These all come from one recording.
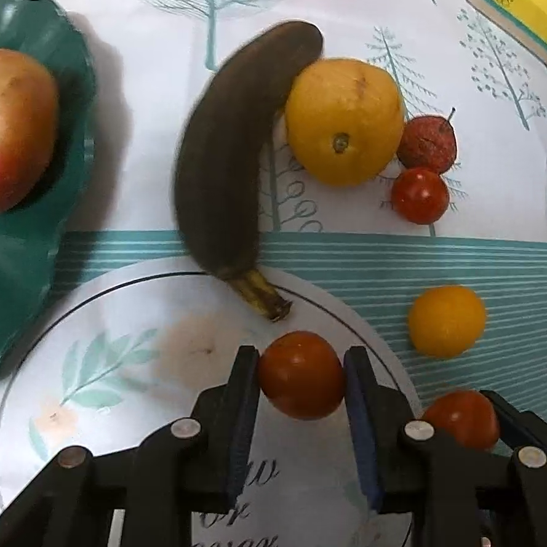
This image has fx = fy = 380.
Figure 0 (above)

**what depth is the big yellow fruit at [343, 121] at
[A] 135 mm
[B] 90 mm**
[A] 135 mm

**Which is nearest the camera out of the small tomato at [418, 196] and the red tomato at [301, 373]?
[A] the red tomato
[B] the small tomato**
[A] the red tomato

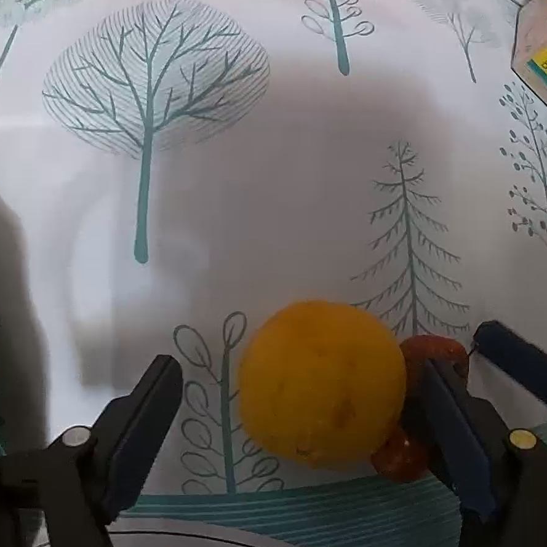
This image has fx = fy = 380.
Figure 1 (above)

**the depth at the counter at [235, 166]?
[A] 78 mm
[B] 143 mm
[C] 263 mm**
[B] 143 mm

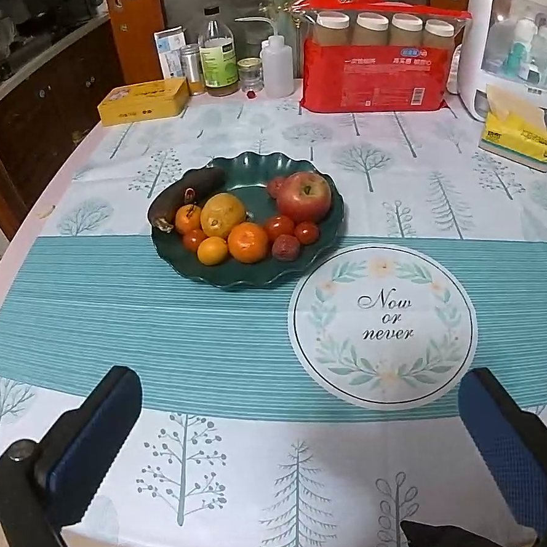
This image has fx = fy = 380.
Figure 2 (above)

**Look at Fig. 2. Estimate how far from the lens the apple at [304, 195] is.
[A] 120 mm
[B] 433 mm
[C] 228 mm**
[B] 433 mm

